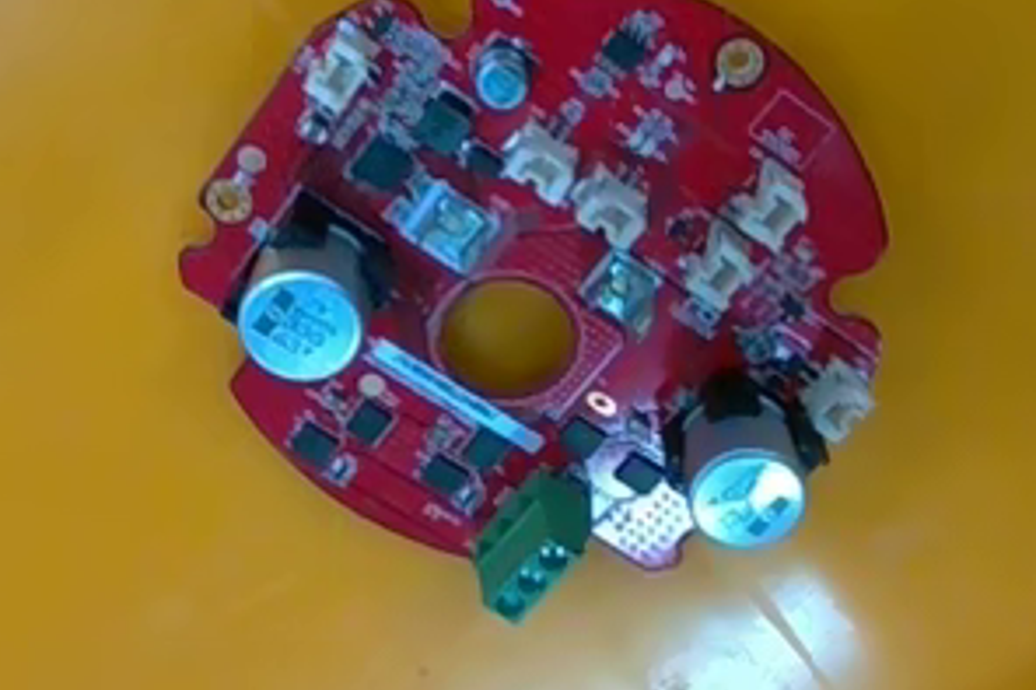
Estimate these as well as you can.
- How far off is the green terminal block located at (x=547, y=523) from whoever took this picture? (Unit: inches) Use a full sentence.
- The estimated depth of the green terminal block located at (x=547, y=523) from the camera is 7.4 in.
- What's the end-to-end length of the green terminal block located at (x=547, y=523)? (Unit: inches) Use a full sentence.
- Physically, the green terminal block located at (x=547, y=523) is about 0.8 in in length.
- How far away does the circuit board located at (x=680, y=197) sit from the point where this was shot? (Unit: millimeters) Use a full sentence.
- The range from the camera to the circuit board located at (x=680, y=197) is 181 mm.
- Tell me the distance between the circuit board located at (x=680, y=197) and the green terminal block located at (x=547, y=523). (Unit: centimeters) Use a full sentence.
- The real-world distance between the circuit board located at (x=680, y=197) and the green terminal block located at (x=547, y=523) is approximately 4.9 cm.
